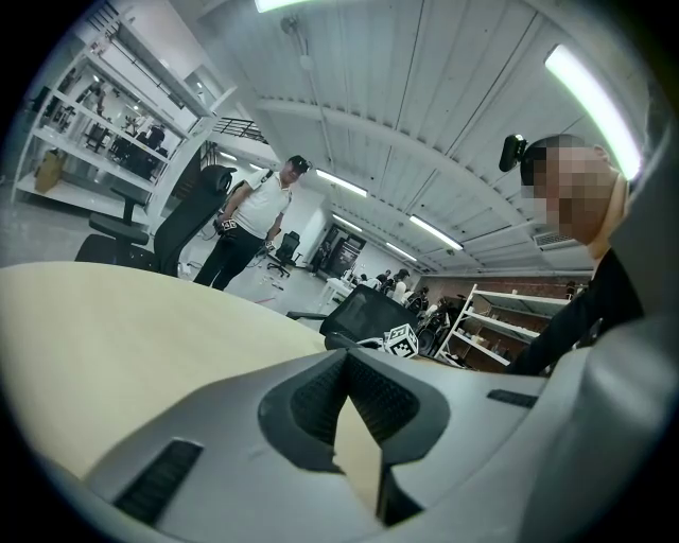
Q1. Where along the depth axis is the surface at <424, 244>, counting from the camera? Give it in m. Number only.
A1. 4.64

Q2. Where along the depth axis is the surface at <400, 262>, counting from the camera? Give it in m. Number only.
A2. 4.83

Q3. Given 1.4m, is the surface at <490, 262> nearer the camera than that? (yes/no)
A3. no

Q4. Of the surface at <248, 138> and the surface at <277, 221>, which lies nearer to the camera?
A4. surface at <277, 221>

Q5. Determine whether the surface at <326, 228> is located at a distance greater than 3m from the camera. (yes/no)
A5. yes

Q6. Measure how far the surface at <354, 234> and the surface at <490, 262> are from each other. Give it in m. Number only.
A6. 3.82

